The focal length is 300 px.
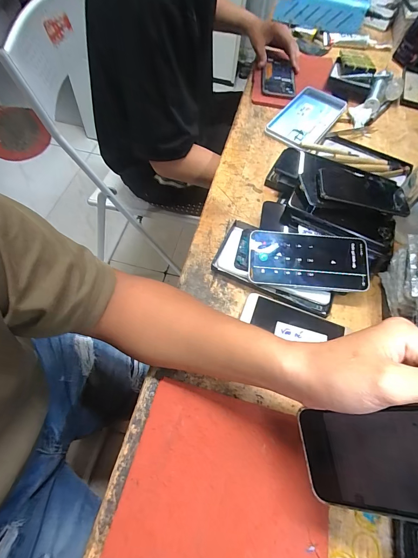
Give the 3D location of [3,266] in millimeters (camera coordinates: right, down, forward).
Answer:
(-173, -11, 253)

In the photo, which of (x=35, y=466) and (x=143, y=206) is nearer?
(x=35, y=466)

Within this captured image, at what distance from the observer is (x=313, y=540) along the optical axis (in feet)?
0.948

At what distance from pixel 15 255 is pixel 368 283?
40.8 centimetres

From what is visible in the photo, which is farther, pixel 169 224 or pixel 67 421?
pixel 169 224

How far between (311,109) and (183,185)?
31.6 centimetres

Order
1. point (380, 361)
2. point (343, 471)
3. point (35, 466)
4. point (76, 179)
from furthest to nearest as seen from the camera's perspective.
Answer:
point (76, 179)
point (35, 466)
point (343, 471)
point (380, 361)

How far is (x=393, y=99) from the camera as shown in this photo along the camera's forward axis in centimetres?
65.1

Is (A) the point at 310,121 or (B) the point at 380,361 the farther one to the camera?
(A) the point at 310,121

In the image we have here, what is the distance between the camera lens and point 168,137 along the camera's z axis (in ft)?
1.794

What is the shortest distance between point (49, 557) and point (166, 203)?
72.9 centimetres

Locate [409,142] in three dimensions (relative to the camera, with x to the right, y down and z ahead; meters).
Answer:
(0.416, -0.283, 0.624)

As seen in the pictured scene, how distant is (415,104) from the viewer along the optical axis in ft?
2.201

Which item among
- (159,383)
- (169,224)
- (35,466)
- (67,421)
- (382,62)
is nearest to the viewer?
(159,383)

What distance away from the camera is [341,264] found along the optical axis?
0.410 metres

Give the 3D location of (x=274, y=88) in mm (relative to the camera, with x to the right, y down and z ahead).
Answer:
(142, -410, 650)

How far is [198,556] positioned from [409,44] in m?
1.052

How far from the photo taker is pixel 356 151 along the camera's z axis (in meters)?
0.578

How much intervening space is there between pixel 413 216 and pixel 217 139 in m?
0.473

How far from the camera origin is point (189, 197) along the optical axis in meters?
0.771

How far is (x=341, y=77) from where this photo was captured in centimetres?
65.8

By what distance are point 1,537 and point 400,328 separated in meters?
0.538

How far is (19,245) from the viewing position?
26.3 cm
